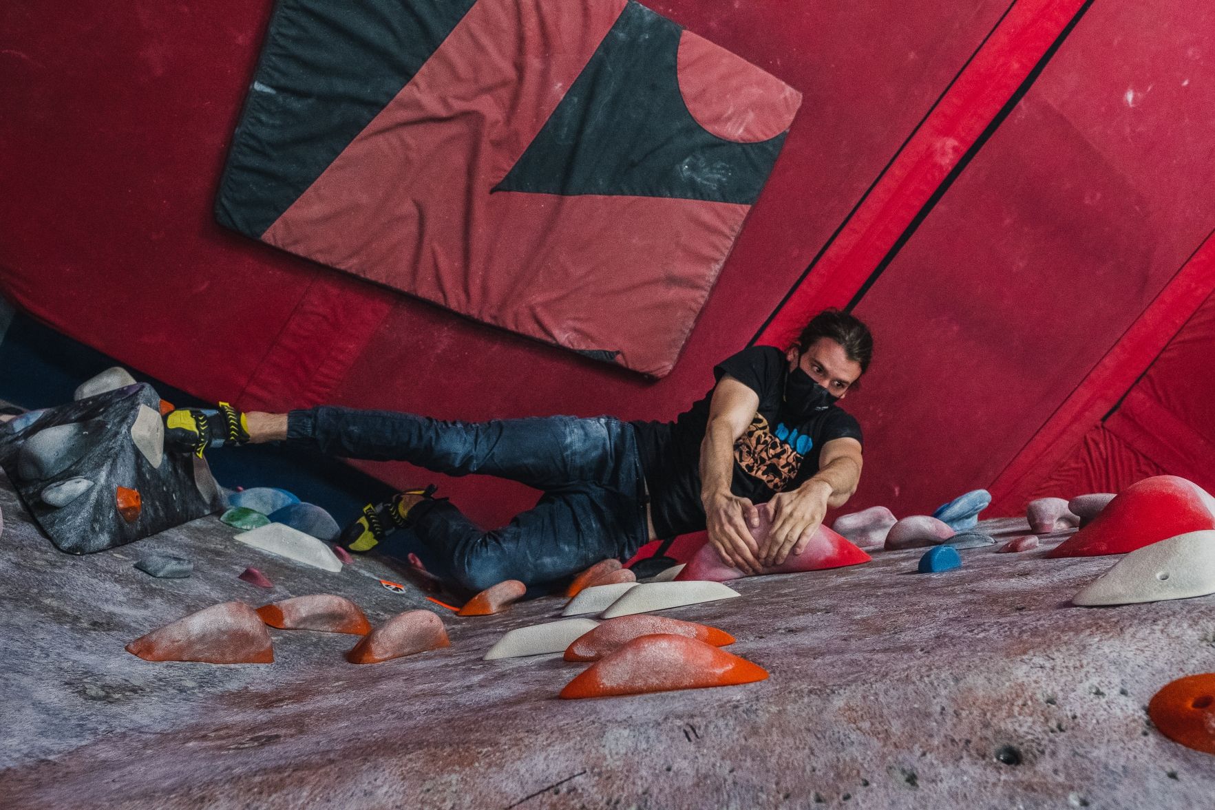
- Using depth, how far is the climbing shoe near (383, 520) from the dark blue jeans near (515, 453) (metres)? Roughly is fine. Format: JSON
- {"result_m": 0.4}
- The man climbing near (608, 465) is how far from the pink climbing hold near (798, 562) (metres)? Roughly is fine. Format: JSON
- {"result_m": 0.7}
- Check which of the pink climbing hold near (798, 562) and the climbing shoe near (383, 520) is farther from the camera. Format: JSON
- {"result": "climbing shoe"}
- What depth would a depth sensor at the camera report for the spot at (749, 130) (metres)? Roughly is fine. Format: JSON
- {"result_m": 2.8}
